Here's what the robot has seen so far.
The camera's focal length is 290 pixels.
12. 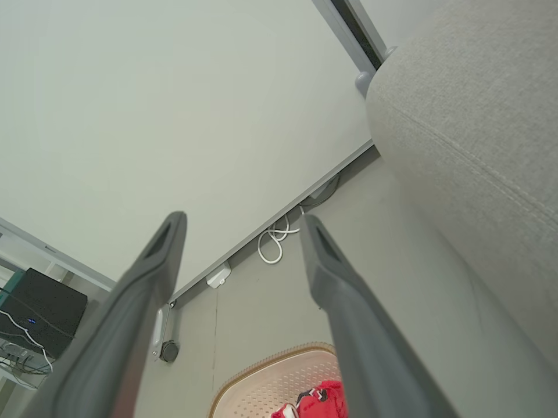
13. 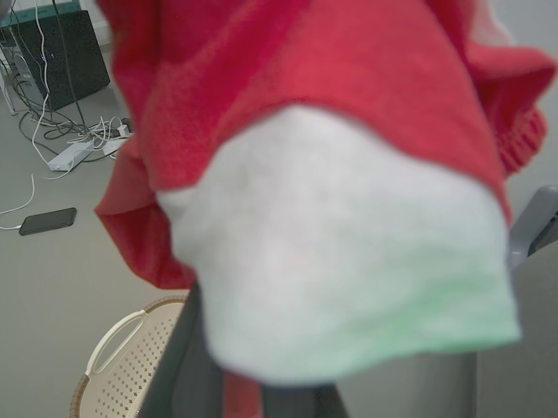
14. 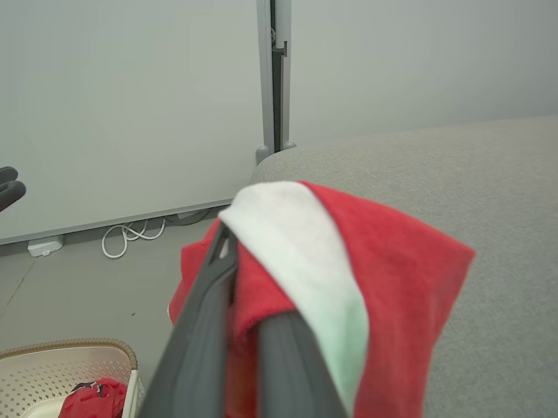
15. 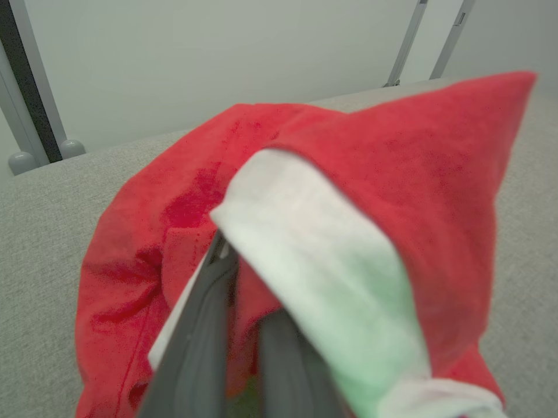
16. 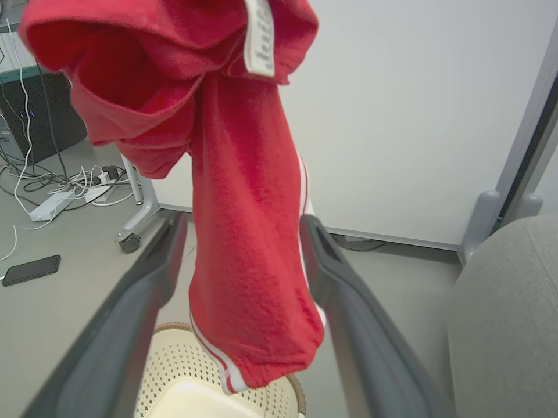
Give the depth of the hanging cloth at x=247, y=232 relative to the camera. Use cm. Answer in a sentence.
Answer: Along the camera's viewing axis, the hanging cloth at x=247, y=232 is 13.2 cm out.
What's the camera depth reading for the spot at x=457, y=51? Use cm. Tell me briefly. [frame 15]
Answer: The depth of the spot at x=457, y=51 is 85.6 cm.
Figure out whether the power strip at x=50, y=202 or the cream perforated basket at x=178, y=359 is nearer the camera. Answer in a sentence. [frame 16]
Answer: Comparing the cream perforated basket at x=178, y=359 with the power strip at x=50, y=202, the nearer to the camera is the cream perforated basket.
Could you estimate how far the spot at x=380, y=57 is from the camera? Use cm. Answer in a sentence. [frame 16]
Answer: The estimated depth of the spot at x=380, y=57 from the camera is 57.8 cm.
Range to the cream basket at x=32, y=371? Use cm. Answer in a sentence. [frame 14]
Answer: The distance between the lens and the cream basket at x=32, y=371 is 42.7 cm.
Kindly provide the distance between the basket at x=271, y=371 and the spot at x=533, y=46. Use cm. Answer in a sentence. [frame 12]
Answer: A string stretched from the basket at x=271, y=371 to the spot at x=533, y=46 would measure 52.6 cm.
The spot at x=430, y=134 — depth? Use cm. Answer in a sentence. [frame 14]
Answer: As far as I can tell, the spot at x=430, y=134 is 55.1 cm from the camera.
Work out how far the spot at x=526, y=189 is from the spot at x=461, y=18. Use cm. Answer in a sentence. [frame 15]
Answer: A string stretched from the spot at x=526, y=189 to the spot at x=461, y=18 would measure 77.9 cm.
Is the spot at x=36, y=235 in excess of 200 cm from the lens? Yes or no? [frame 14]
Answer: No.
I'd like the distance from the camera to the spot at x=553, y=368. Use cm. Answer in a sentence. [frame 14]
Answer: The spot at x=553, y=368 has a depth from the camera of 21.2 cm.
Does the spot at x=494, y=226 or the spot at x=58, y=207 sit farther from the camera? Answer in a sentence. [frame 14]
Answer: Seen from the camera, of the spot at x=494, y=226 and the spot at x=58, y=207 the further one is the spot at x=58, y=207.
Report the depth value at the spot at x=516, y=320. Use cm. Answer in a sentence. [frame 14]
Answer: Seen from the camera, the spot at x=516, y=320 lies at a depth of 23.8 cm.
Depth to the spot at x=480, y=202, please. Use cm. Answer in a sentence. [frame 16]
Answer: Seen from the camera, the spot at x=480, y=202 lies at a depth of 68.5 cm.
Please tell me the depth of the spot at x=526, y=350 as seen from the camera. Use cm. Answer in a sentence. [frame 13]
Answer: The distance from the camera to the spot at x=526, y=350 is 33.3 cm.
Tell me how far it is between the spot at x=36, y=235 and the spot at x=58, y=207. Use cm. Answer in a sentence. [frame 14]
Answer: The vector from the spot at x=36, y=235 to the spot at x=58, y=207 has a length of 13.5 cm.
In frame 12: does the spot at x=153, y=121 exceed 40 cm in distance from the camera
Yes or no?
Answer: Yes.
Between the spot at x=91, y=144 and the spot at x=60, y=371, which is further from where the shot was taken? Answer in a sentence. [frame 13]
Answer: Comparing the spot at x=60, y=371 with the spot at x=91, y=144, the object at greater depth is the spot at x=91, y=144.
